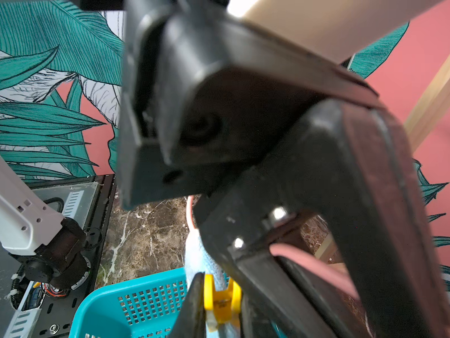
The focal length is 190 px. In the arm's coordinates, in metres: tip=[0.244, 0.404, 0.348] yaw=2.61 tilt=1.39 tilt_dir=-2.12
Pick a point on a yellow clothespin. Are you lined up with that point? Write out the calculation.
Yellow clothespin: at (220, 304)
Spot straight below the gripper: (221, 281)
Error right in the image ≈ 0.000 m
Error up in the image ≈ -0.013 m
Image right, in the arm's axes = (cos(yaw), sin(yaw)) = (cos(2.61), sin(2.61)) = (-0.862, 0.507)
Image up, in the arm's axes = (-sin(yaw), cos(yaw)) = (-0.507, -0.862)
Move = error right * image right + error up * image up = 0.000 * (-0.862, 0.507) + (-0.013) * (-0.507, -0.862) = (0.007, 0.011) m
New position = tip + move = (0.244, 0.404) + (0.007, 0.011) = (0.251, 0.415) m
Distance to move = sqrt(0.007^2 + 0.011^2) = 0.013 m
Lined up (within 0.02 m)? 0.013 < 0.02, so yes
